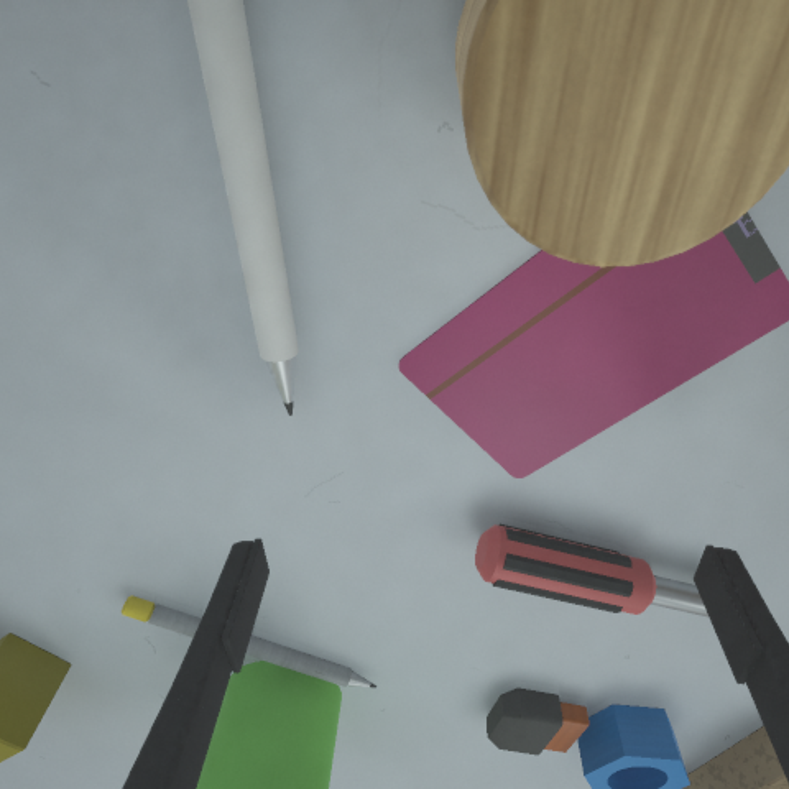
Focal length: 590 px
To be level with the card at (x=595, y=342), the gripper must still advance 3.3 centimeters.
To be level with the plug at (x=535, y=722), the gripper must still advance 2.0 centimeters.
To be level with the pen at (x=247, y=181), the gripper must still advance 2.5 centimeters.
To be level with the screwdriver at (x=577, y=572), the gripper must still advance 1.8 centimeters.
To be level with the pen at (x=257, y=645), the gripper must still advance 2.9 centimeters.
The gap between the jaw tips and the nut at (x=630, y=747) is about 14.7 centimeters.
